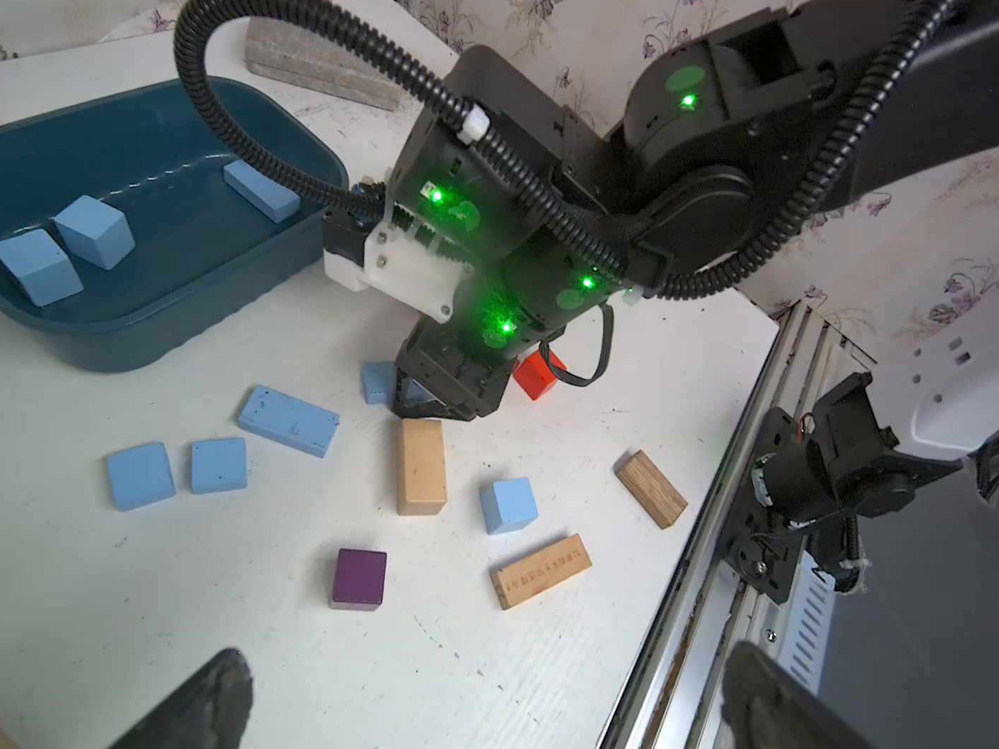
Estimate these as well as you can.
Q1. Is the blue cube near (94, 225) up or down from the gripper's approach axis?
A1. up

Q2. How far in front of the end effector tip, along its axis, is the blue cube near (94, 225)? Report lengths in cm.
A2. 28.6 cm

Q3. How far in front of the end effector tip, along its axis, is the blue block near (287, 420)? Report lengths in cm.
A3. 22.8 cm

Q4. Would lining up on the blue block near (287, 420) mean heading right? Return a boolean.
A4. false

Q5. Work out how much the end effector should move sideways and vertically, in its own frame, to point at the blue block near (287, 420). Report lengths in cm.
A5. 14.1 cm to the left, 7.6 cm down

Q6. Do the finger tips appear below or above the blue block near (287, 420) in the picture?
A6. below

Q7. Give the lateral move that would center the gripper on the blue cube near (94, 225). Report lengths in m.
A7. 0.277 m to the left

